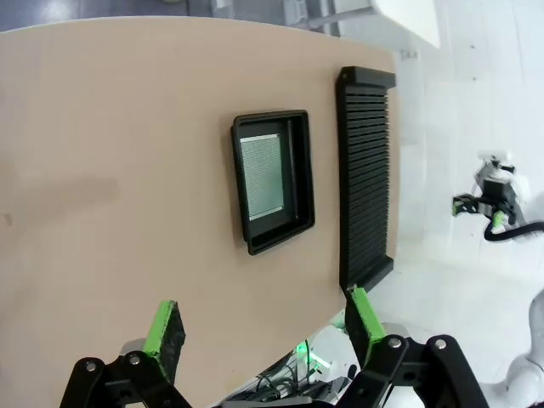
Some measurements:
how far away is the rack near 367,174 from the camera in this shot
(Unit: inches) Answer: 24.0 in.
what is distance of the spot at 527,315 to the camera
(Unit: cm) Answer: 122.6 cm.
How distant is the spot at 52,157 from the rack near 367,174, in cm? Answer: 54.9 cm.
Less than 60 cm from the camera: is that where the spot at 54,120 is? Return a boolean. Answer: True
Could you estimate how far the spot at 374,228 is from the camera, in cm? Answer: 67.4 cm.
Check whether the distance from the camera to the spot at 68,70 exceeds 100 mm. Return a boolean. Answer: True
